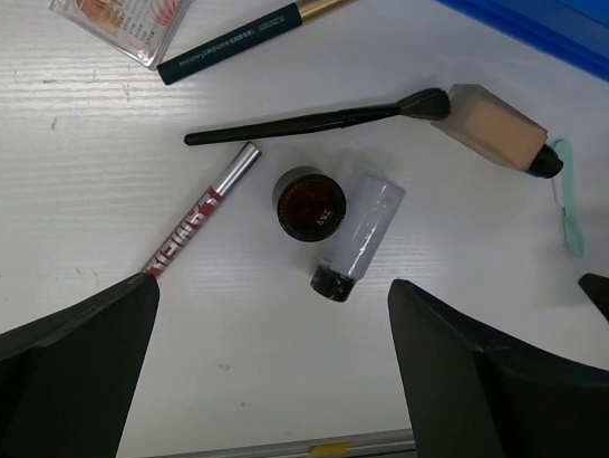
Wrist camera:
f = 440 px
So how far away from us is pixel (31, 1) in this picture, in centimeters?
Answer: Estimated at 24.6 cm.
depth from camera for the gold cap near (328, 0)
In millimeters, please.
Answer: Estimated at 267 mm.
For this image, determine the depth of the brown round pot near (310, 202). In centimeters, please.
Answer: 28.3 cm from the camera.
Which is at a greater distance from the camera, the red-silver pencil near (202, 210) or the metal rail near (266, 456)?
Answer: The metal rail is further away.
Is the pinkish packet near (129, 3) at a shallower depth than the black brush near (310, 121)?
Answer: Yes
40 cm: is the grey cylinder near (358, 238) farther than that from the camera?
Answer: No
